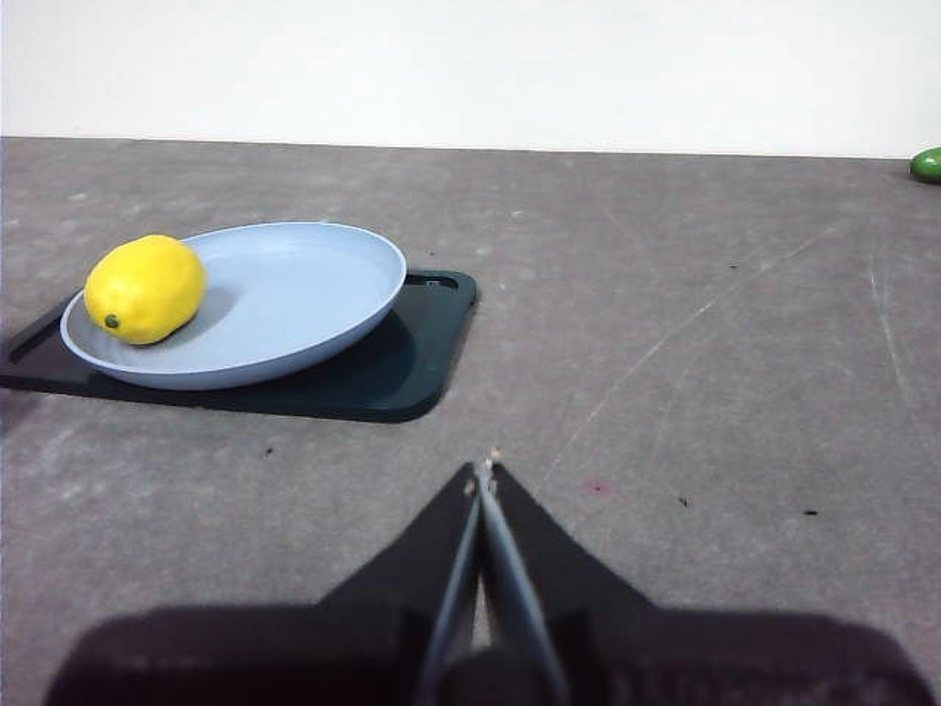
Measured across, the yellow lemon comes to 0.067 m.
